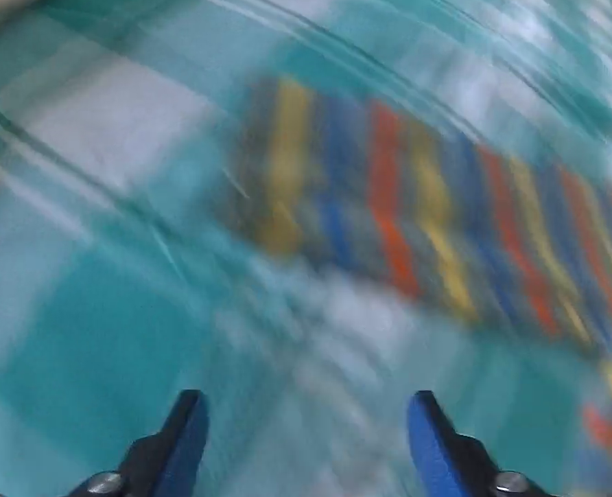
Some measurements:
Depth reading at the spot at pixel (221, 213)? -> About 17.5 cm.
Depth reading at the striped garment at (448, 220)? -> About 20.7 cm.
Depth reading at the bed at (91, 274)? -> About 15.0 cm.
